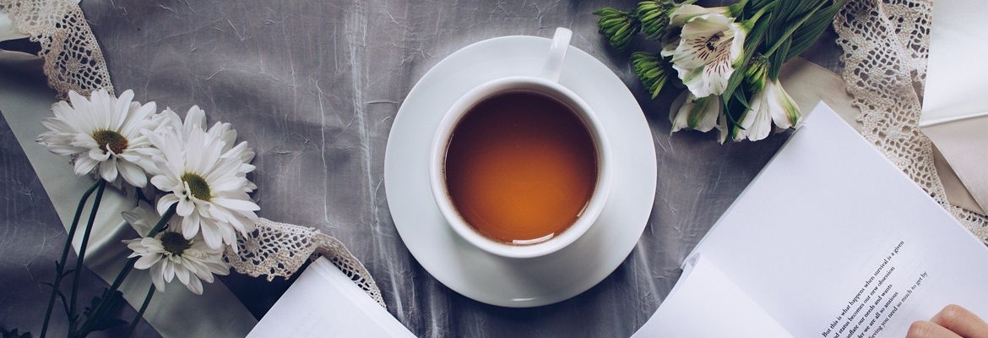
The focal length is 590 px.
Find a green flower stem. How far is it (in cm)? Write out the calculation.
Location: (84, 244)
Opposite edges: (69, 319), (102, 179)
Size in the image = sqrt((102 - 69)^2 + (319 - 179)^2) = 144 px
Real size ≈ 7.8 cm
Distance from the camera = focal length * real size / size in the image = 590 * 7.8 / 144 = 32.0 cm
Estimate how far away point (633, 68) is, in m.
0.36
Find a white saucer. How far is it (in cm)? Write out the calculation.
Location: (480, 262)
Opposite edges: (388, 141), (649, 213)
Size in the image = sqrt((649 - 388)^2 + (213 - 141)^2) = 271 px
Real size ≈ 15.4 cm
Distance from the camera = focal length * real size / size in the image = 590 * 15.4 / 271 = 33.5 cm
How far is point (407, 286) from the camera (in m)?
0.37
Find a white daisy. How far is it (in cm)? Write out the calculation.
Location: (203, 184)
Opposite edges: (168, 128), (236, 248)
Size in the image = sqrt((236 - 168)^2 + (248 - 128)^2) = 138 px
Real size ≈ 7.4 cm
Distance from the camera = focal length * real size / size in the image = 590 * 7.4 / 138 = 31.6 cm
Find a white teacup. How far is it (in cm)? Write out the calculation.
Location: (545, 89)
Opposite edges: (492, 253), (563, 28)
Size in the image = sqrt((563 - 492)^2 + (253 - 28)^2) = 236 px
Real size ≈ 12.1 cm
Distance from the camera = focal length * real size / size in the image = 590 * 12.1 / 236 = 30.2 cm
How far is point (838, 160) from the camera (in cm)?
35.3
